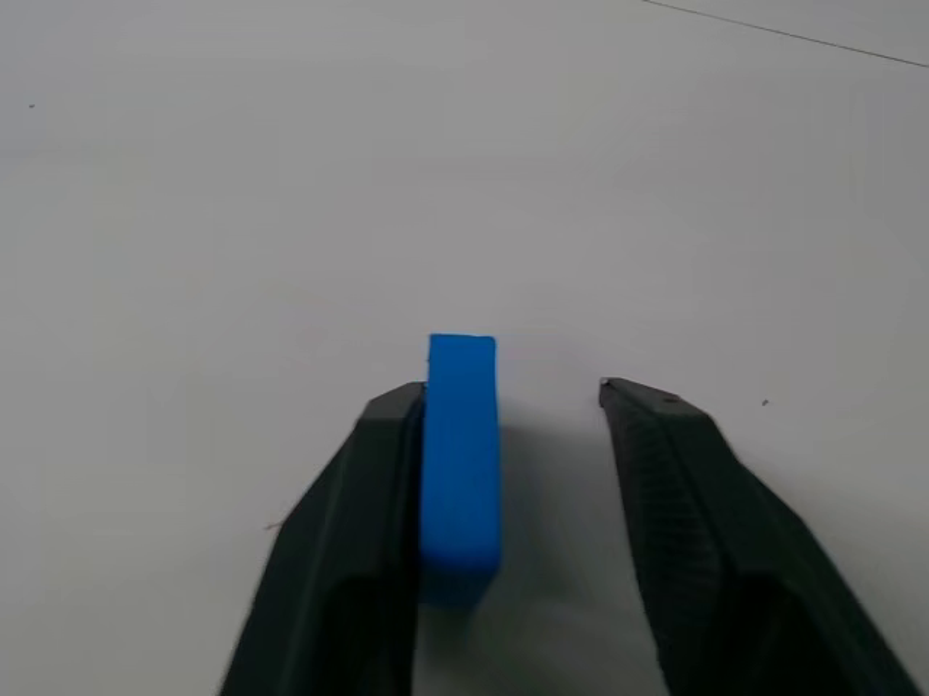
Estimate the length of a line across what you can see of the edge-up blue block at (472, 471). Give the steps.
Real size ≈ 1.0 cm
Edges: (421, 471), (500, 471)
Size in pixels = 500 − 421 = 79 px
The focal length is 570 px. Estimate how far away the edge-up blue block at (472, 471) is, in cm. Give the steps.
Depth = focal length × real size / size in pixels = 570 × 1.0 / 79 = 7.2 cm
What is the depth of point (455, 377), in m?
0.084
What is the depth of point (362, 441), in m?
0.071
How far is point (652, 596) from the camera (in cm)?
7.6
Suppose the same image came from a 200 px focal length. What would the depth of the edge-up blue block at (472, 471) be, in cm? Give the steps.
Depth = focal length × real size / size in pixels = 200 × 1.0 / 79 = 2.5 cm
